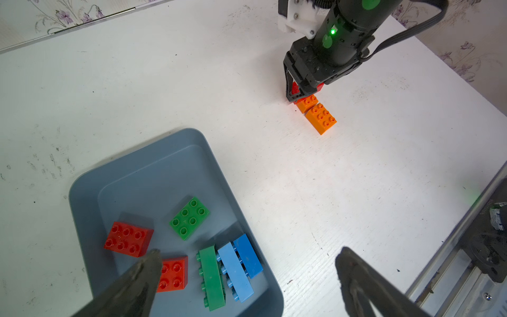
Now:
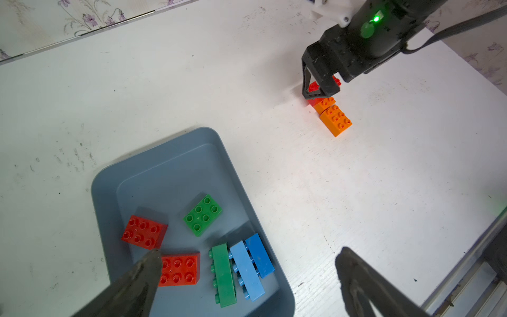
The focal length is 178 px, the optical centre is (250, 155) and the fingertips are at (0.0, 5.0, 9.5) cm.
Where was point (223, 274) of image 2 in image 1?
[211, 277]
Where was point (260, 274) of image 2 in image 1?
[248, 274]
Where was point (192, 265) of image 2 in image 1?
[179, 269]
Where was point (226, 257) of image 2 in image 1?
[214, 260]
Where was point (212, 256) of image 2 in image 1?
[199, 259]
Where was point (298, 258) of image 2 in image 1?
[287, 256]
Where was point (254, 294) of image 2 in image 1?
[243, 295]
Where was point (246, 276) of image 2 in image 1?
[235, 278]
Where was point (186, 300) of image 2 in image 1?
[174, 305]
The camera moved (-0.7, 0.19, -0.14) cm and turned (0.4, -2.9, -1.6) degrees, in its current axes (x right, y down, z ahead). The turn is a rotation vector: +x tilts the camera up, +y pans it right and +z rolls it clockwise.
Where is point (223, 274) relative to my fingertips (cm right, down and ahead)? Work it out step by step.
Same point in image 1: (211, 277)
Lens distortion: small
Without the rotation = (211, 277) rotated by (-0.4, 2.9, 1.6) degrees = (217, 277)
Disparity in x = 217 - 223 = -6 px, too small to triangulate
Estimated depth: about 22.0 cm
Right of the camera: about -3.4 cm
Down from the camera: about 13.7 cm
From the fingertips = (right, down, depth) - fingertips = (-3.4, 13.7, 22.0) - (0.0, 5.0, 9.5) = (-3.4, 8.7, 12.5) cm
Between the fingers? no
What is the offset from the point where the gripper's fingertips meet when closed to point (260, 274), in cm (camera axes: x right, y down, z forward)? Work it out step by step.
Same point in image 1: (248, 274)
Lens distortion: small
Without the rotation = (248, 274) rotated by (-0.4, 2.9, 1.6) degrees = (254, 276)
Disparity in x = 254 - 260 = -6 px, too small to triangulate
Estimated depth: about 22.6 cm
Right of the camera: about 1.2 cm
Down from the camera: about 14.1 cm
From the fingertips = (right, down, depth) - fingertips = (1.2, 14.1, 22.6) - (0.0, 5.0, 9.5) = (1.2, 9.1, 13.1) cm
Between the fingers? no
